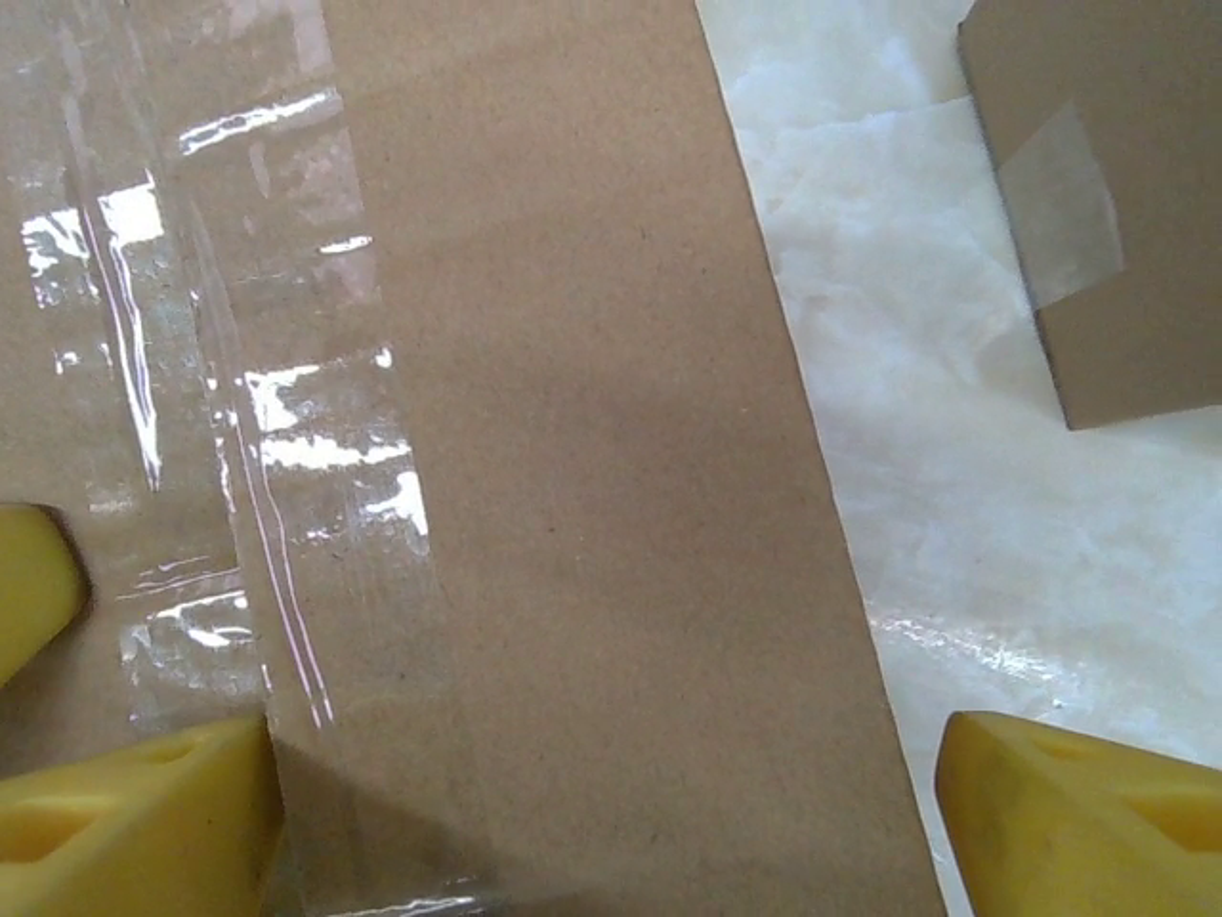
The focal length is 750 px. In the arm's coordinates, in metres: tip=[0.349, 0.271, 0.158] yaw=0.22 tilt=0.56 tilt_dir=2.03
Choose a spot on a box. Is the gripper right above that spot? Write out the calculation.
Box: at (1096, 90)
Where the gripper would land: (616, 750)
Error right in the picture ≈ 0.103 m
Error up in the picture ≈ 0.129 m
Picture right, in the arm's axes = (cos(yaw), sin(yaw)) = (cos(0.22), sin(0.22)) = (0.976, 0.218)
Picture up, in the arm's axes = (-sin(yaw), cos(yaw)) = (-0.218, 0.976)
Move = error right * picture right + error up * picture up = 0.103 * (0.976, 0.218) + 0.129 * (-0.218, 0.976) = (0.072, 0.148) m
New position = tip + move = (0.349, 0.271) + (0.072, 0.148) = (0.421, 0.419) m
Distance to move = sqrt(0.072^2 + 0.148^2) = 0.165 m
Lined up (within 0.02 m)? 0.165 >= 0.02, so no
